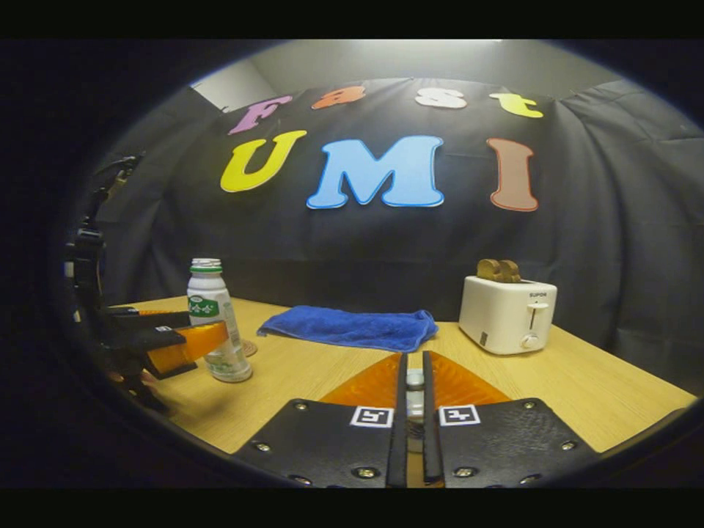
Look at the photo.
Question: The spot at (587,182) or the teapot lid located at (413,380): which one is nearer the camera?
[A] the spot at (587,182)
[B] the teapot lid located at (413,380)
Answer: B

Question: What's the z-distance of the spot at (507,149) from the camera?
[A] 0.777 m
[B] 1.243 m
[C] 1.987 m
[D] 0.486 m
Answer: D

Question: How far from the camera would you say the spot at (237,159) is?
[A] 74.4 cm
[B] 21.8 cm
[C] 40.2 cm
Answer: A

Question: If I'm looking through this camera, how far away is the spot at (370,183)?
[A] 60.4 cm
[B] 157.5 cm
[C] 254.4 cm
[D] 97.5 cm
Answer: A

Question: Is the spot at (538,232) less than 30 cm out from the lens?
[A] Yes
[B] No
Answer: B

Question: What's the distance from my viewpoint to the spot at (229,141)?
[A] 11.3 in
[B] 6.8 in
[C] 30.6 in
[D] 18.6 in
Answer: C

